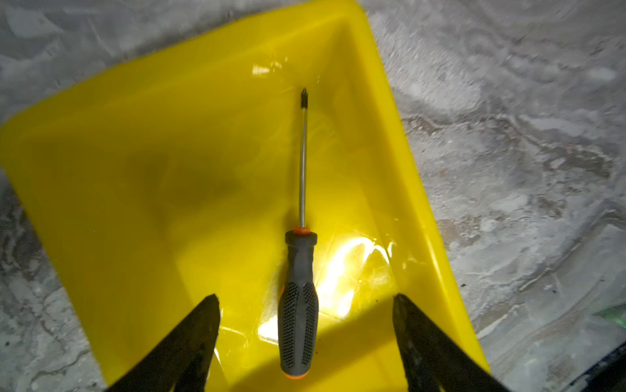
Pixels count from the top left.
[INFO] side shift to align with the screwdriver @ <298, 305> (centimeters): left: 0.7
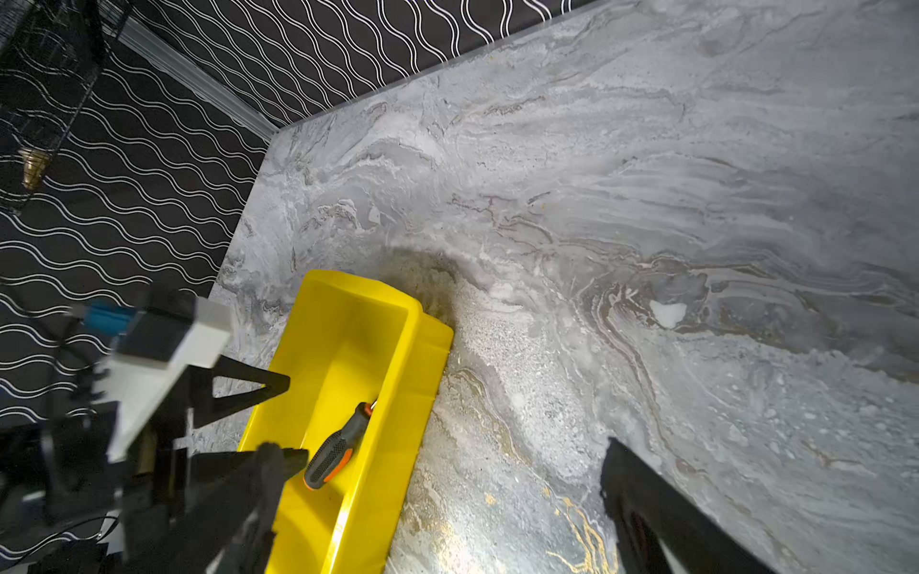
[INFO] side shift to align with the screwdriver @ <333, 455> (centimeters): left: 10.9
